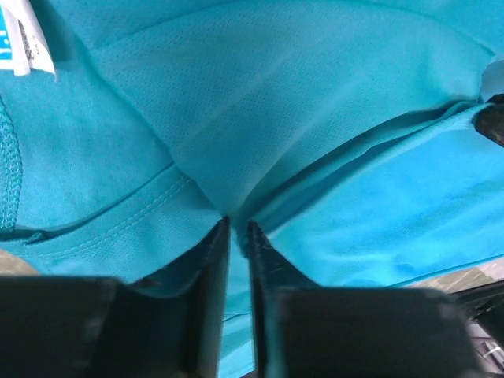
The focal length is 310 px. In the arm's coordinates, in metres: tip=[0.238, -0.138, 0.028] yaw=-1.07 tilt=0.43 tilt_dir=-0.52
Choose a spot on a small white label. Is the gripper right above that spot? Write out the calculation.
Small white label: pixel (28, 54)
Where the gripper would land: (233, 217)
Gap right in the image ≈ -0.061 m
Gap up in the image ≈ 0.080 m
Image right, in the arm's axes = (cos(yaw), sin(yaw)) = (cos(-1.07), sin(-1.07)) = (0.480, -0.877)
Image up, in the arm's axes = (-sin(yaw), cos(yaw)) = (0.877, 0.480)
Move = gap right × image right + gap up × image up = -0.061 × (0.480, -0.877) + 0.080 × (0.877, 0.480) = (0.041, 0.092) m
New position = tip + move = (0.238, -0.138) + (0.041, 0.092) = (0.279, -0.046) m
Distance to move = √(0.041² + 0.092²) = 0.101 m
Lined up (within 0.02 m)? 0.101 ≥ 0.02, so no
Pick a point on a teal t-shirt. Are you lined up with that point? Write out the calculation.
Teal t-shirt: pixel (313, 120)
Where the gripper would land: (233, 217)
Gap right in the image ≈ 0.040 m
Gap up in the image ≈ 0.046 m
Image right, in the arm's axes = (cos(yaw), sin(yaw)) = (cos(-1.07), sin(-1.07)) = (0.480, -0.877)
Image up, in the arm's axes = (-sin(yaw), cos(yaw)) = (0.877, 0.480)
Move = gap right × image right + gap up × image up = 0.040 × (0.480, -0.877) + 0.046 × (0.877, 0.480) = (0.060, -0.013) m
New position = tip + move = (0.238, -0.138) + (0.060, -0.013) = (0.298, -0.151) m
Distance to move = √(0.060² + (-0.013)²) = 0.061 m
Lined up (within 0.02 m)? 0.061 ≥ 0.02, so no
